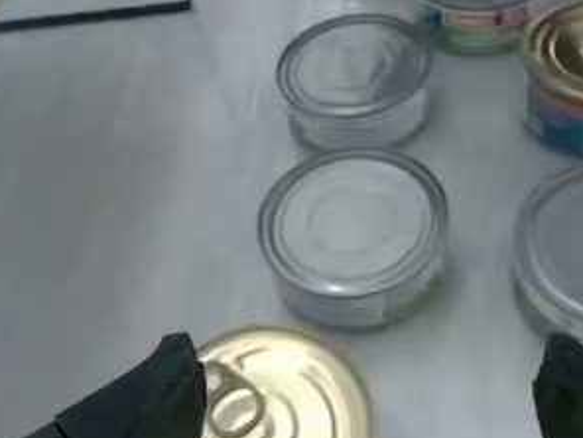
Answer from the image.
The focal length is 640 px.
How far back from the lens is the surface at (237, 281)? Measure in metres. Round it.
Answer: 0.31
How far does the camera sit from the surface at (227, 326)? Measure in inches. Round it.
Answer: 12
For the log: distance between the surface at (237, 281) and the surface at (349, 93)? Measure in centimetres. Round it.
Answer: 11
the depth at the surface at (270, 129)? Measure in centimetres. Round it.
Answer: 38
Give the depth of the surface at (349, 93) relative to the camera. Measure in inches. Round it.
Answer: 13
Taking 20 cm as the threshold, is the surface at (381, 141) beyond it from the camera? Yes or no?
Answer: yes
